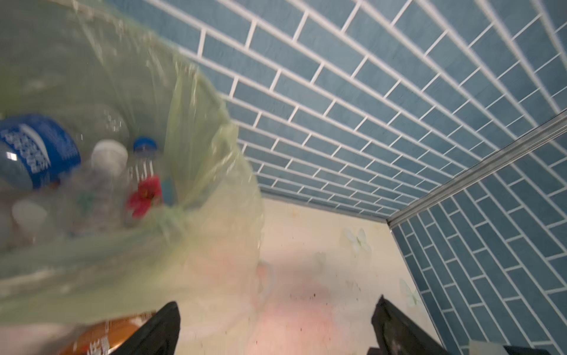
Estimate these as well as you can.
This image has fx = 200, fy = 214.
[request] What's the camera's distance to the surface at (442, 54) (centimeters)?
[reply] 35.4
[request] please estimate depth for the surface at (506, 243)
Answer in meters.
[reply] 0.563
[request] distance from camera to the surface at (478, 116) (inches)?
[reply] 18.6
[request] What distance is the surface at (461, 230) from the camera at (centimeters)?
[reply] 65.6
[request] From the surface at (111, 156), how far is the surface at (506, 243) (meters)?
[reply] 0.929
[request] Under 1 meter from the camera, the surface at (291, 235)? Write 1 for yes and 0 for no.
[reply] 1
